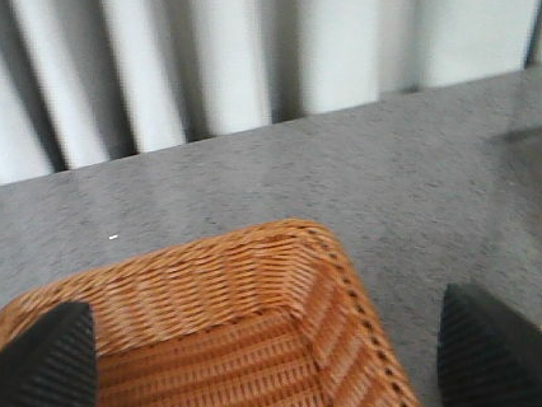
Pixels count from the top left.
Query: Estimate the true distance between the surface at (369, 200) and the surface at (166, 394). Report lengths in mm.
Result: 249 mm
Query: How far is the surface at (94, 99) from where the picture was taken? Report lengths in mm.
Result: 613 mm
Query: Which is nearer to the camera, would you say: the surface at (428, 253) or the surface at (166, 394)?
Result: the surface at (166, 394)
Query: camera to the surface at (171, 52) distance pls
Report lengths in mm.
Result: 599 mm
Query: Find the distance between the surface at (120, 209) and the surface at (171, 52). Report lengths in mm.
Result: 158 mm
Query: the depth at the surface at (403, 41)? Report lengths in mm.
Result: 650 mm
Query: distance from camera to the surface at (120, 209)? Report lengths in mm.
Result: 590 mm
